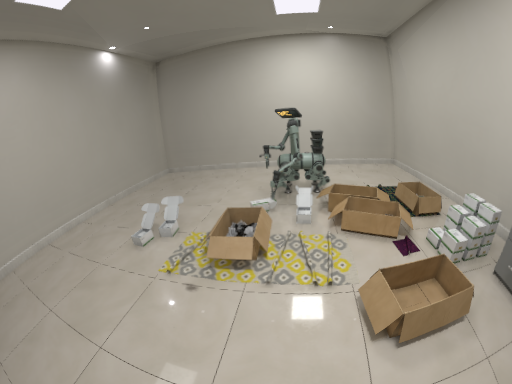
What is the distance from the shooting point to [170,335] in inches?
30.42

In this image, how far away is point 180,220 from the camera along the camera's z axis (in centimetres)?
198.9

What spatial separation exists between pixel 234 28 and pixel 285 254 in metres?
3.29

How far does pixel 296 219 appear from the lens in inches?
67.54

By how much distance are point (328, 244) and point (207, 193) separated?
1.80 m

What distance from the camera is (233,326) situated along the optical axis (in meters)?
0.84

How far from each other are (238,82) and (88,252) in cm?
343.7

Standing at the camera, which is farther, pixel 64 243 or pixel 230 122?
pixel 230 122

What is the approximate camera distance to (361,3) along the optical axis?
167.0cm

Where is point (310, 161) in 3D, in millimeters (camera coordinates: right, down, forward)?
(616, -345, 2304)

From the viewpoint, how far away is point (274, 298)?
990 millimetres

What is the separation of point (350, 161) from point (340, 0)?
2.69 m

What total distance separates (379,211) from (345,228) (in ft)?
1.30

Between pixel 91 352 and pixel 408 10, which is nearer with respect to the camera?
pixel 91 352

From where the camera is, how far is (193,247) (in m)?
1.47

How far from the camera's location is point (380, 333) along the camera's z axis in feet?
2.17

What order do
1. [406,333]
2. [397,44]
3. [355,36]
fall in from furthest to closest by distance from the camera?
[355,36] > [397,44] > [406,333]

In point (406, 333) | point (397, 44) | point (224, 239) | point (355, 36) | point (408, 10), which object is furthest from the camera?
point (355, 36)

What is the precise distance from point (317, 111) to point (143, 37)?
3123mm

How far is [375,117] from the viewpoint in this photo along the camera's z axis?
10.465ft

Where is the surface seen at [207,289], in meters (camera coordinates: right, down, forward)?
(-0.276, 0.555, 1.086)

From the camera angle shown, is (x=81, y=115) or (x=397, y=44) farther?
(x=397, y=44)

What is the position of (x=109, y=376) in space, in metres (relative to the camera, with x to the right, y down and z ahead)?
(-0.634, 0.798, 0.491)
